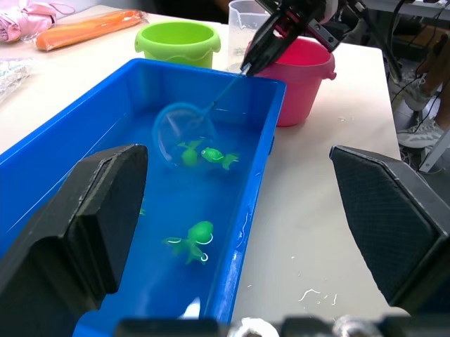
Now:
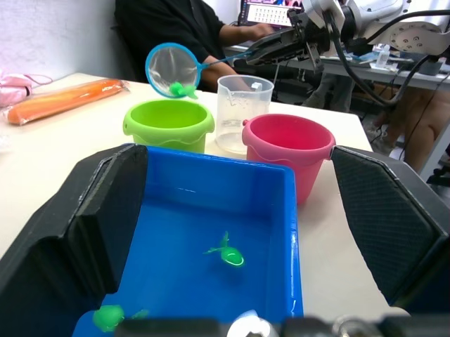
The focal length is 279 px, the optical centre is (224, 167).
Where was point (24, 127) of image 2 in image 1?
[51, 53]
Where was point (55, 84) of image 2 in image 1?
[79, 14]
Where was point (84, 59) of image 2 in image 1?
out of view
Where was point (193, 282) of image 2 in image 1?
[188, 175]
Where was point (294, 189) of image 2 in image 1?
[282, 98]
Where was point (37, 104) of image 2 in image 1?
[61, 32]
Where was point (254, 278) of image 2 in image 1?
[241, 175]
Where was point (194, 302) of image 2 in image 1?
[186, 188]
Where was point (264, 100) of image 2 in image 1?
hidden
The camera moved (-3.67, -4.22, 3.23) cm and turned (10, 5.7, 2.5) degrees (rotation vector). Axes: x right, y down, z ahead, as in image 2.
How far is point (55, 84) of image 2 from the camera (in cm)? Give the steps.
Match in image 1: (79, 14)
Lens distortion: small
With the camera's turn undone = (79, 14) rotated by (-10, -5.7, -2.5) degrees = (49, 72)
Parallax in y = 72 - 84 = -12 px
Pixels from centre = 72 - 167 = -95 px
Depth = (focal length × move down - pixels from centre × move ahead) / parallax = (279 × (-4.22) - (-95) × 3.23) / (-12) = (-1177.38 - (-306.85)) / (-12) = -870.53 / (-12) = 72.5 cm
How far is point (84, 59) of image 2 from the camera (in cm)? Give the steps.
Match in image 1: out of view, so can't triangulate
Depth by eye ≈ 82.7 cm
